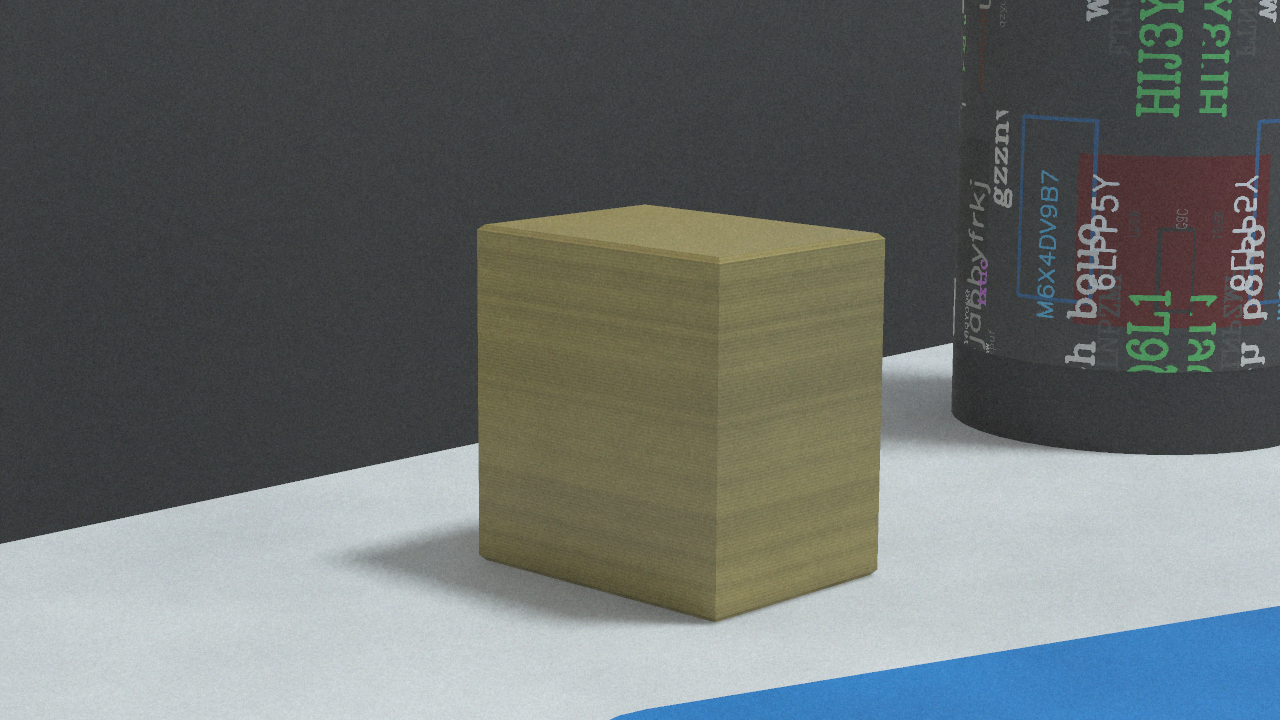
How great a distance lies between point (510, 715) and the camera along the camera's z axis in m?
0.30

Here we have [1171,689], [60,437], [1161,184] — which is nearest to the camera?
[1171,689]

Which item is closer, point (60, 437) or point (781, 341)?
point (781, 341)

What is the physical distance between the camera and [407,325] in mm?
663

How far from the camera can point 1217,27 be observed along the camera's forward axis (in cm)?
42.9

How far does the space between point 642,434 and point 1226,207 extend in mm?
142

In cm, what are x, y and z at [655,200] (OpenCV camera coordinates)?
(0.5, -4.7, 72.7)

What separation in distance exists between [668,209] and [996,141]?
0.09 metres

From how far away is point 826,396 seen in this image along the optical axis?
0.35 m

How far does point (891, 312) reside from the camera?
81.7 cm

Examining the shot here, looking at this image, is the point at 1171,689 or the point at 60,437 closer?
the point at 1171,689

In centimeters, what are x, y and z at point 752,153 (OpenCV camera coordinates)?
(3.4, -6.3, 75.6)

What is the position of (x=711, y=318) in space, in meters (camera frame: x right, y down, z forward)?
(0.010, -0.006, 0.332)

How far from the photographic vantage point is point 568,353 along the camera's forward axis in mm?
352

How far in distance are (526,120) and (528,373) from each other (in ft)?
1.10

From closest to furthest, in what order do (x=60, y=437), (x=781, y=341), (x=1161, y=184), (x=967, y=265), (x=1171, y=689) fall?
(x=1171, y=689), (x=781, y=341), (x=1161, y=184), (x=967, y=265), (x=60, y=437)

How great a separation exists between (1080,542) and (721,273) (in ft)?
0.29

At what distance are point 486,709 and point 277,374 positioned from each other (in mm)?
340

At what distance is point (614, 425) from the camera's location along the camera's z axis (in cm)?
34.7

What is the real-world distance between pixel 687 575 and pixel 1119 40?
145 millimetres

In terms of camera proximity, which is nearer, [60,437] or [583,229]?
[583,229]

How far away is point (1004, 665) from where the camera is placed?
12.58 inches

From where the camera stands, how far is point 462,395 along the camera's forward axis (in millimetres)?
681
